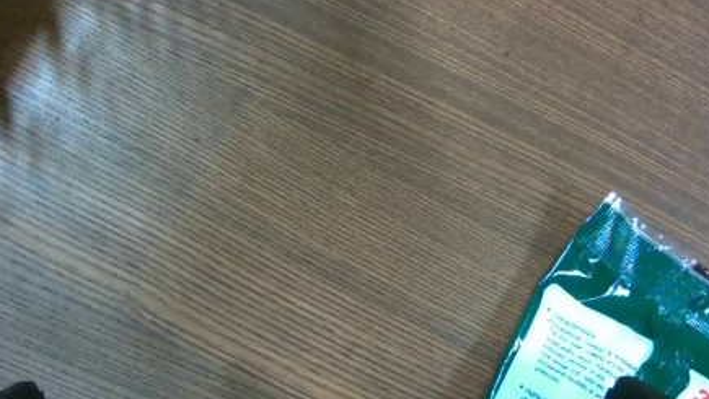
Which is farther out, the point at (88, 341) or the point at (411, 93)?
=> the point at (411, 93)
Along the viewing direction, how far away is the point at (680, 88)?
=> ~25.8 cm
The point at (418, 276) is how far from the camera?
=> ~22.2 cm
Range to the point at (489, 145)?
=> ~23.5 cm
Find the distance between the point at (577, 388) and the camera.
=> ~21.9 cm
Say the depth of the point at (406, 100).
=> ~22.9 cm
